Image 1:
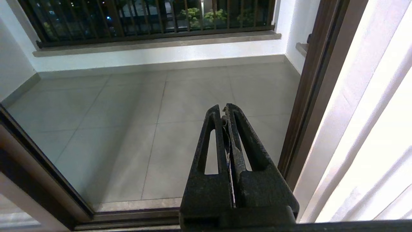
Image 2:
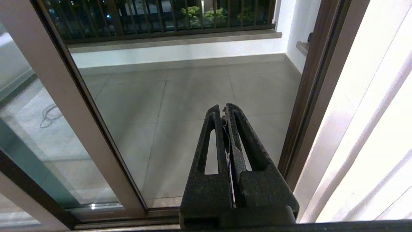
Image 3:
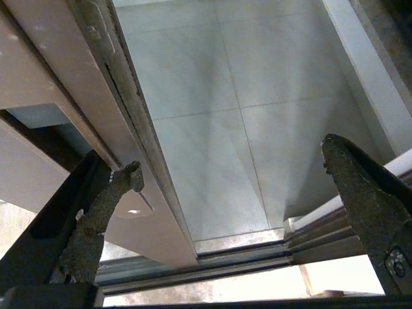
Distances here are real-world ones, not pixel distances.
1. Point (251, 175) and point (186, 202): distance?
It comes to 288 millimetres.
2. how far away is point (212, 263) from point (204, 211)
Just about 198 millimetres.
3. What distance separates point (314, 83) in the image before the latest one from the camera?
I'd estimate 502 millimetres.
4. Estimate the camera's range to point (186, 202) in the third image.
Around 1108 millimetres.
